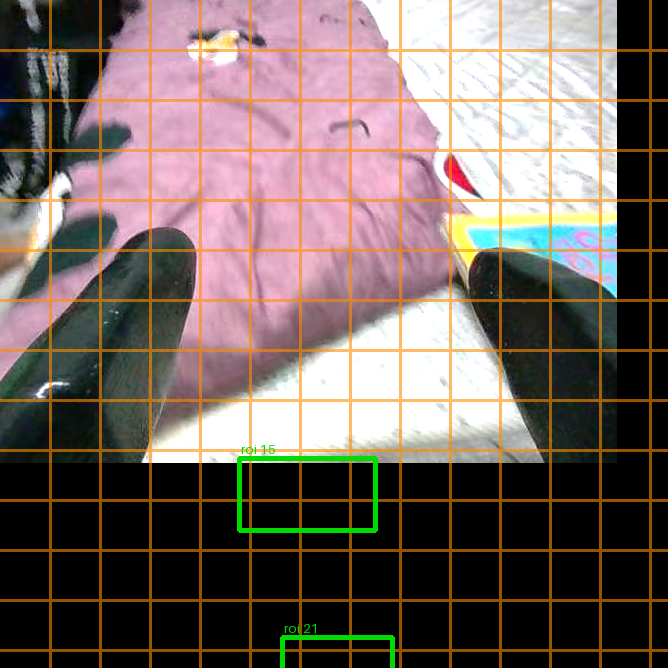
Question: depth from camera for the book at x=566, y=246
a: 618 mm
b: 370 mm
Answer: b

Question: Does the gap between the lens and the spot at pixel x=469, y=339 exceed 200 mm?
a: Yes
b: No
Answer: a

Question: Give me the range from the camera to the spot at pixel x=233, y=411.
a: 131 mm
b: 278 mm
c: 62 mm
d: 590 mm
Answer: b

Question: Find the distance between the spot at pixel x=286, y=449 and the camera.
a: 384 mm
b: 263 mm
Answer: b

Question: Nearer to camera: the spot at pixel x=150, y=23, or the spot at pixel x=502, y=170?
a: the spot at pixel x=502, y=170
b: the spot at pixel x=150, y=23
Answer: a

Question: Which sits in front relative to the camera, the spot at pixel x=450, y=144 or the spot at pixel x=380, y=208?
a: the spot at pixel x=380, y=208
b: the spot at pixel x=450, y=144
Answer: a

